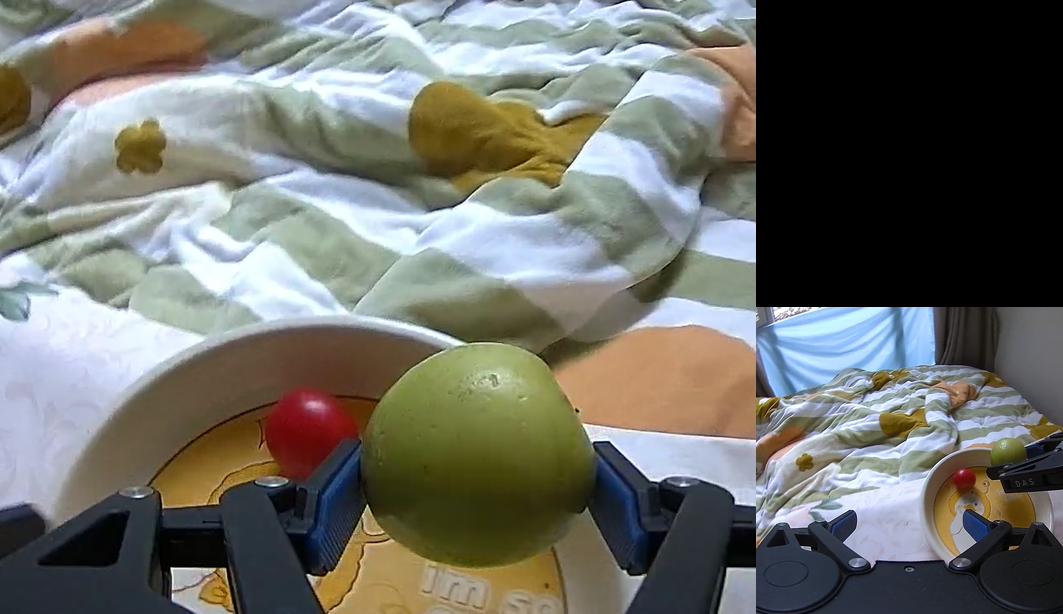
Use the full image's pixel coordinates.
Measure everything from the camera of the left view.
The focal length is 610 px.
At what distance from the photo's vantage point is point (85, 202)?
613 millimetres

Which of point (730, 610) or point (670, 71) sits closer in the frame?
point (730, 610)

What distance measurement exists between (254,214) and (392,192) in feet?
0.430

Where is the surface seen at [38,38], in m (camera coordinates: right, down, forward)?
(-0.502, -0.376, 0.735)

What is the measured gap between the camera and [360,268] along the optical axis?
20.04 inches

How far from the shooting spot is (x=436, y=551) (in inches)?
4.63

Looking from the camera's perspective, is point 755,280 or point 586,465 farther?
point 755,280

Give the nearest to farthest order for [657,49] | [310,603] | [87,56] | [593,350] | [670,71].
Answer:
1. [310,603]
2. [593,350]
3. [670,71]
4. [657,49]
5. [87,56]

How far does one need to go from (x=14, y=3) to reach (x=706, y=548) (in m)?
1.118

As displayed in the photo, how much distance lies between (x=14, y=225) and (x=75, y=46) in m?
0.271

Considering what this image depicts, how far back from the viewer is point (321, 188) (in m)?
0.578

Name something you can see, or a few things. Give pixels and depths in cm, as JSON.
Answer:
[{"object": "green fruit", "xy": [478, 451], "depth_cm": 11.1}]

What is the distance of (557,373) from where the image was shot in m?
0.406

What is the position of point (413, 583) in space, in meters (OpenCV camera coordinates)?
(0.009, 0.089, 0.186)

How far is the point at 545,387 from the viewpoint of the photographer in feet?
0.390

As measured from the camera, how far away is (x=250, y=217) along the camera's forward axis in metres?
0.569

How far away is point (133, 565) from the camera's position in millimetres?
73

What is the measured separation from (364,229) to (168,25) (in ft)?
1.370
